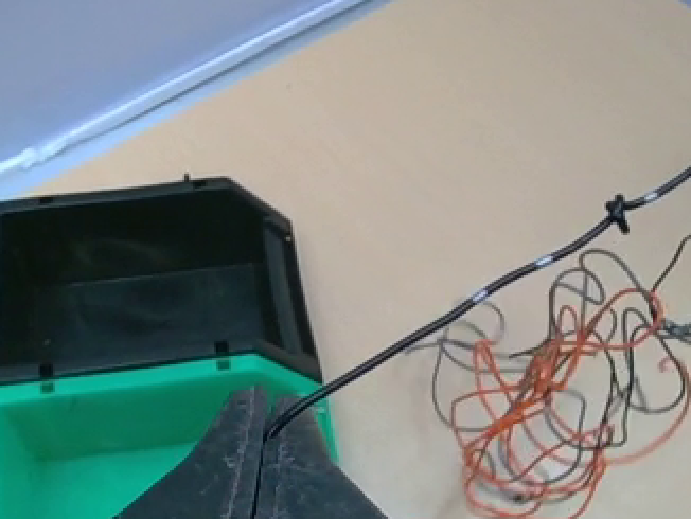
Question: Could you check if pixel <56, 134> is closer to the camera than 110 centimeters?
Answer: yes

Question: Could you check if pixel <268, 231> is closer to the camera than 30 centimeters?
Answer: no

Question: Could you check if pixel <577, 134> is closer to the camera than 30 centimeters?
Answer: no

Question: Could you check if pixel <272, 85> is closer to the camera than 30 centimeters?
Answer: no

